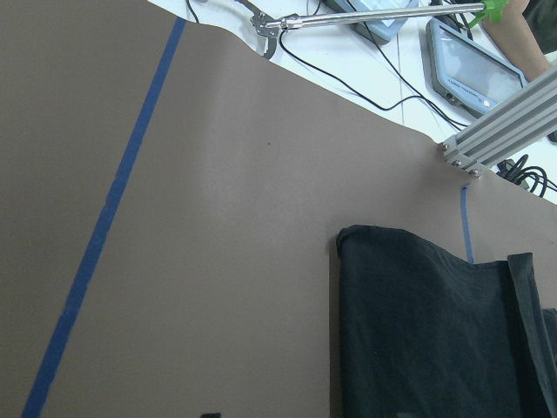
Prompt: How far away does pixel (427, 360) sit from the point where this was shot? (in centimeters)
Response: 38.3

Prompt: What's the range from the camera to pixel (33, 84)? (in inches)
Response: 12.8

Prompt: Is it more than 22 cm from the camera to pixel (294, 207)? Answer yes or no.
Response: Yes

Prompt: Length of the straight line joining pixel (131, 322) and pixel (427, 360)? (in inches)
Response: 10.7

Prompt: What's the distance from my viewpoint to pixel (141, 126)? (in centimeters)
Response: 35.3

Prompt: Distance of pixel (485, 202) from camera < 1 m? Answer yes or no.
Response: Yes

